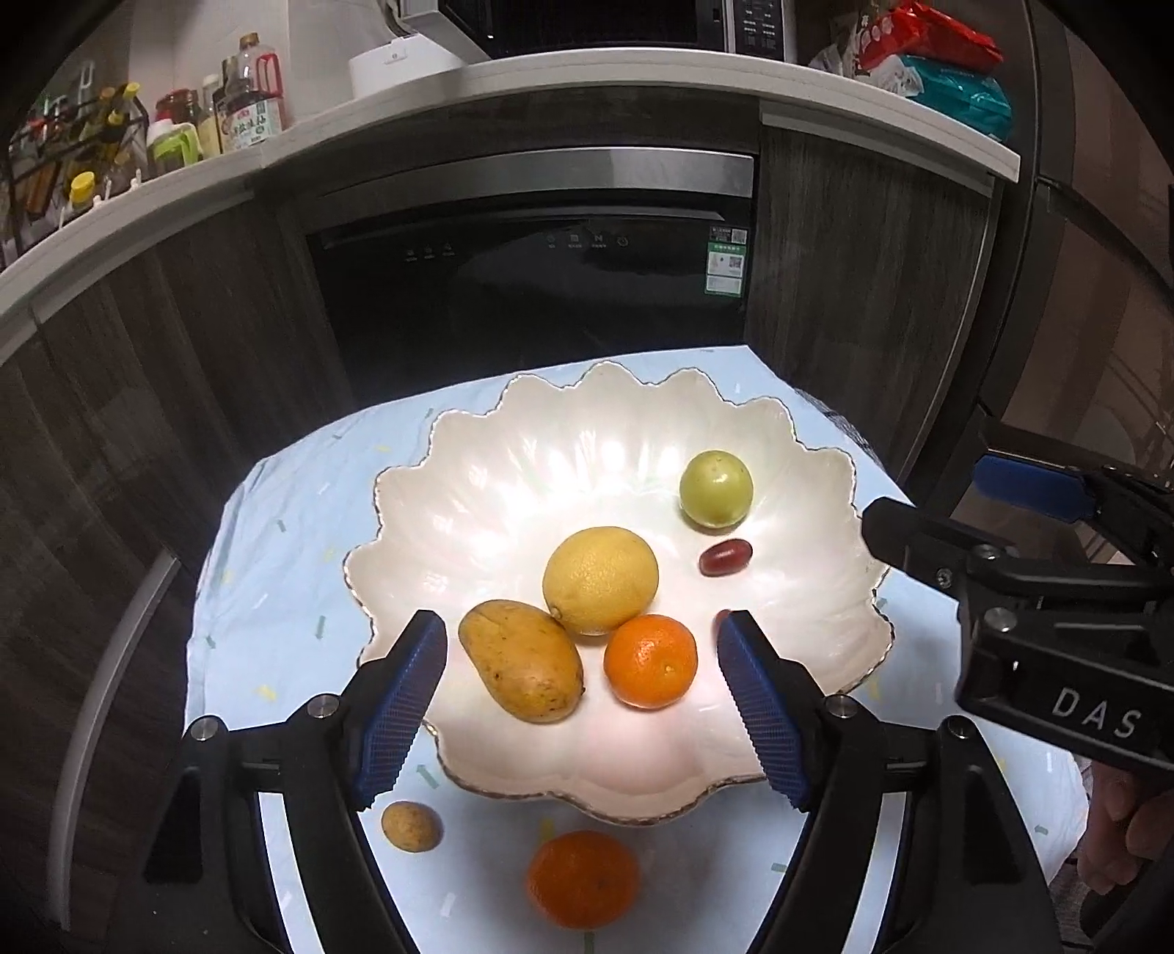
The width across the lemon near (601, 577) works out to 0.06 m.
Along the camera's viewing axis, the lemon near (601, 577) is 0.21 m out.
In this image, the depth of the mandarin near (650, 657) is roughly 0.19 m.
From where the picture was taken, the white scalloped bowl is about 0.32 m away.
